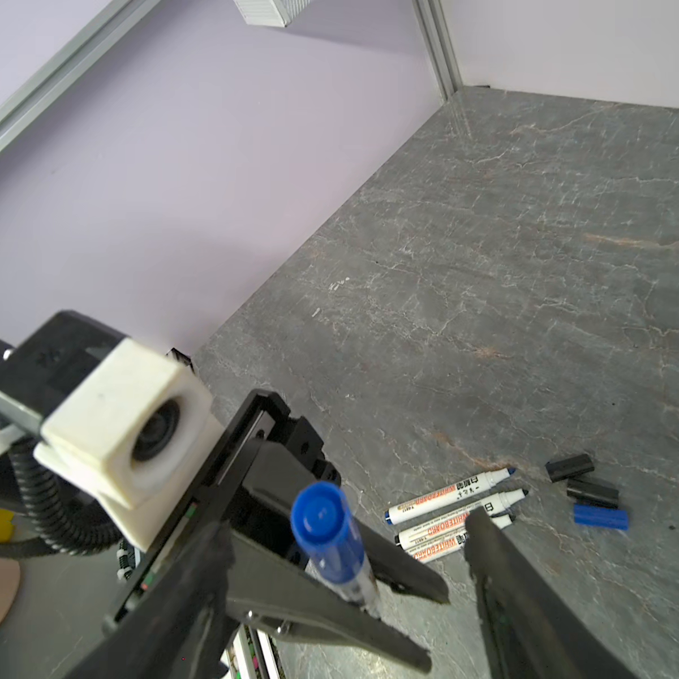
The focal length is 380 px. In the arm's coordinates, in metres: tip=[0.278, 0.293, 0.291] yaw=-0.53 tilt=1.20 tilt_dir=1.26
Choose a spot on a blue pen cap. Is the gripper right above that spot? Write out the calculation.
Blue pen cap: at (322, 524)
Where the gripper would land: (345, 544)
Offset right in the image ≈ -0.005 m
Offset up in the image ≈ 0.004 m
Image right, in the arm's axes = (cos(yaw), sin(yaw)) = (cos(-0.53), sin(-0.53)) = (0.863, -0.506)
Image up, in the arm's axes = (-sin(yaw), cos(yaw)) = (0.506, 0.863)
Move = offset right · image right + offset up · image up = -0.005 · (0.863, -0.506) + 0.004 · (0.506, 0.863) = (-0.002, 0.006) m
Target = tip + move = (0.278, 0.293) + (-0.002, 0.006) = (0.276, 0.299) m
Length of the move = √((-0.002)² + 0.006²) = 0.006 m
Lined up (within 0.02 m)? 0.006 < 0.02, so yes
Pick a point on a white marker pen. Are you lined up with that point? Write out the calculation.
White marker pen: at (477, 484)
Where the gripper would land: (345, 544)
Offset right in the image ≈ -0.015 m, after correcting for the viewing angle (in raw pixels, the point is right of the landing spot)
Offset up in the image ≈ 0.089 m
Image right, in the arm's axes = (cos(yaw), sin(yaw)) = (cos(-0.53), sin(-0.53)) = (0.863, -0.506)
Image up, in the arm's axes = (-sin(yaw), cos(yaw)) = (0.506, 0.863)
Move = offset right · image right + offset up · image up = -0.015 · (0.863, -0.506) + 0.089 · (0.506, 0.863) = (0.032, 0.084) m
Target = tip + move = (0.278, 0.293) + (0.032, 0.084) = (0.310, 0.377) m
Length of the move = √(0.032² + 0.084²) = 0.090 m
Lined up (within 0.02 m)? 0.090 ≥ 0.02, so no
